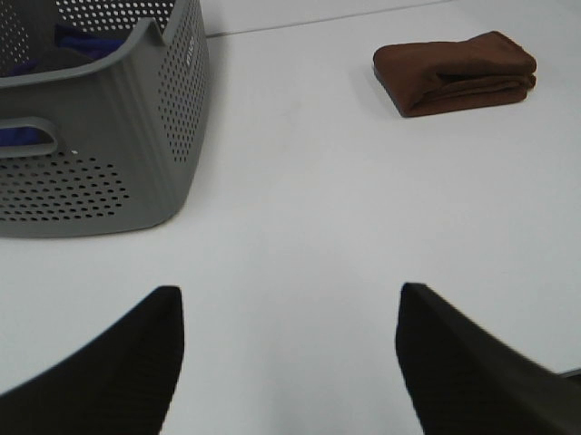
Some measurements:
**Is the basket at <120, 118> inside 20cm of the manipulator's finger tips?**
No

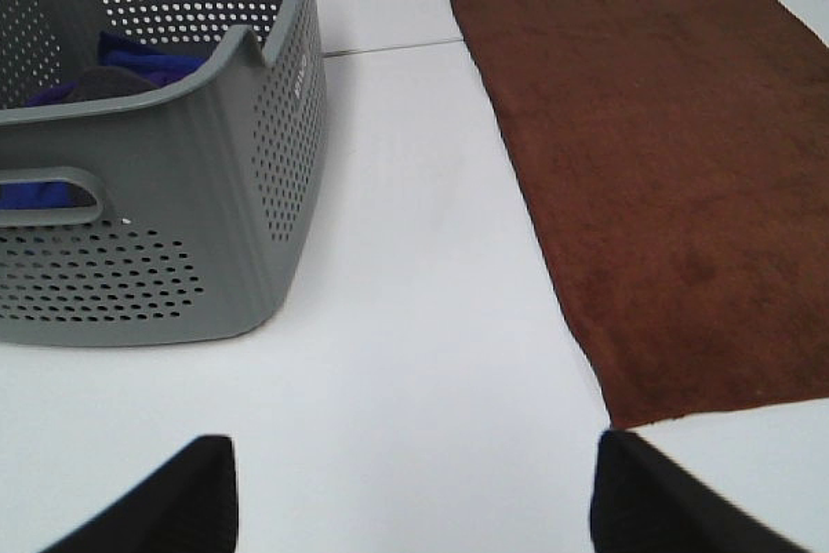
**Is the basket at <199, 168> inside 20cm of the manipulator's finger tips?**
No

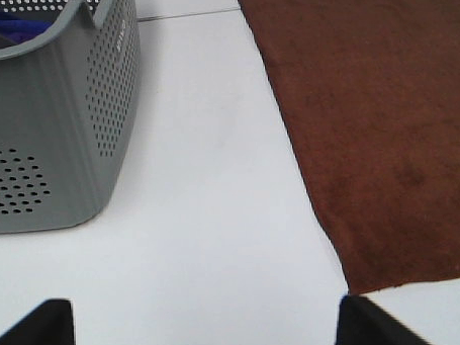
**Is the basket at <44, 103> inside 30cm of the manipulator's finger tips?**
Yes

